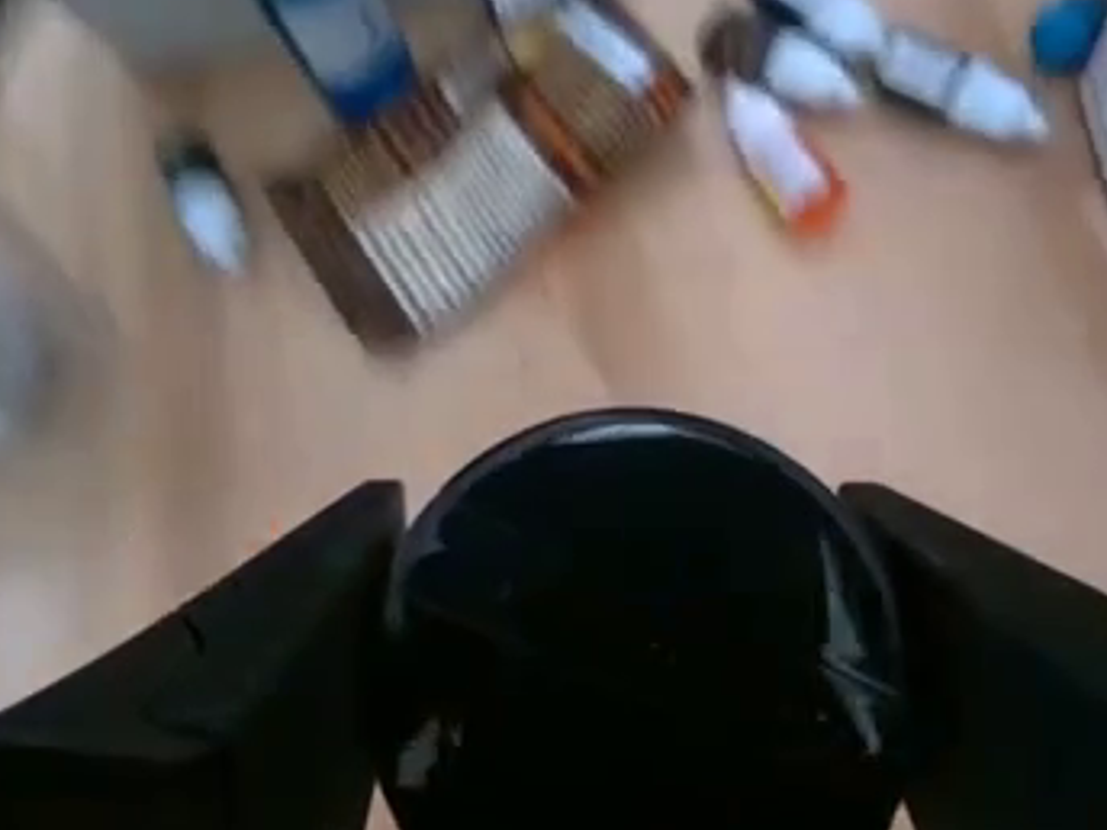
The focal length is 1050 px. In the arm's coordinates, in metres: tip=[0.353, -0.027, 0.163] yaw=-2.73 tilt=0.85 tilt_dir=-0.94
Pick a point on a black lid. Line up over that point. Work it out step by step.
Black lid: at (458, 638)
Where the gripper would land: (626, 538)
Offset right in the picture ≈ -0.011 m
Offset up in the picture ≈ -0.015 m
Picture right, in the arm's axes = (cos(yaw), sin(yaw)) = (cos(-2.73), sin(-2.73)) = (-0.916, -0.400)
Picture up, in the arm's axes = (-sin(yaw), cos(yaw)) = (0.400, -0.916)
Move = offset right × picture right + offset up × picture up = -0.011 × (-0.916, -0.400) + (-0.015) × (0.400, -0.916) = (0.004, 0.018) m
New position = tip + move = (0.353, -0.027) + (0.004, 0.018) = (0.357, -0.009) m
Length of the move = √(0.004² + 0.018²) = 0.018 m
Lined up before moving (within 0.02 m)? 0.018 < 0.02, so yes
